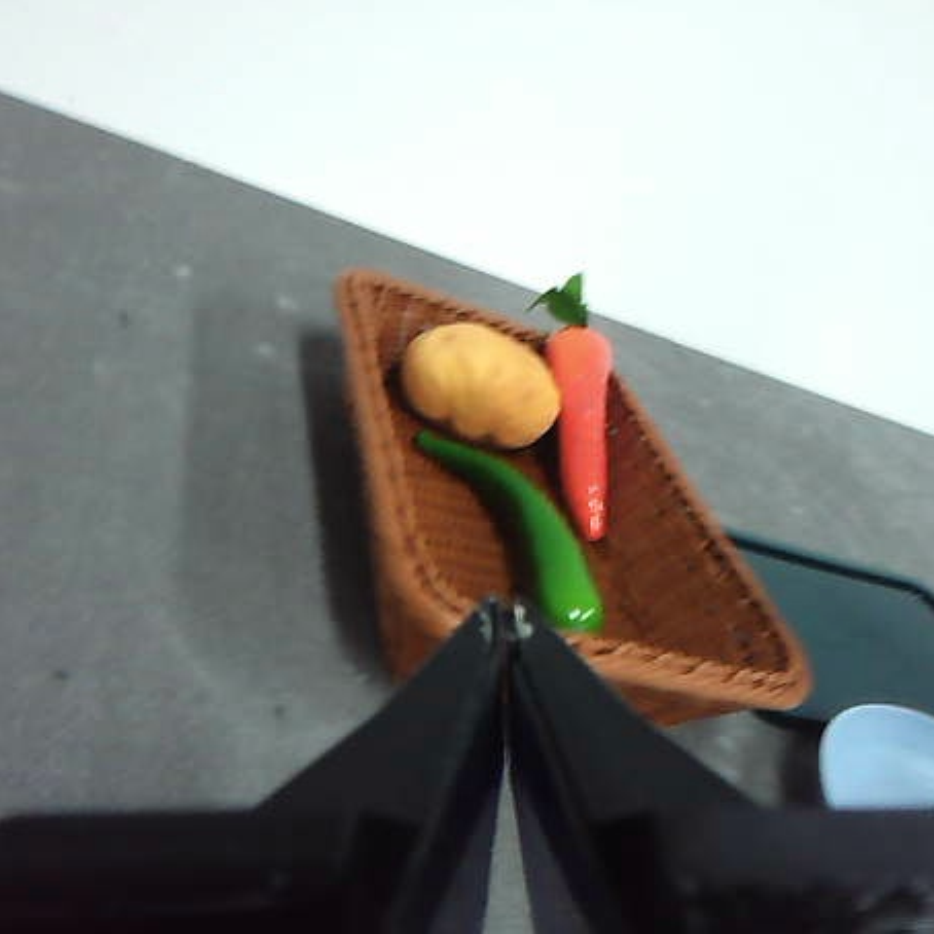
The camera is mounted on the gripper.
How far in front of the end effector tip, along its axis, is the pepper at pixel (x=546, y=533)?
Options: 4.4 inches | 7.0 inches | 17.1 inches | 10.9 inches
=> 10.9 inches
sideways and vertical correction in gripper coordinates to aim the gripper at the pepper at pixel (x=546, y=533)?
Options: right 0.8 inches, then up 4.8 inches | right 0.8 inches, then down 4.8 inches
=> right 0.8 inches, then down 4.8 inches
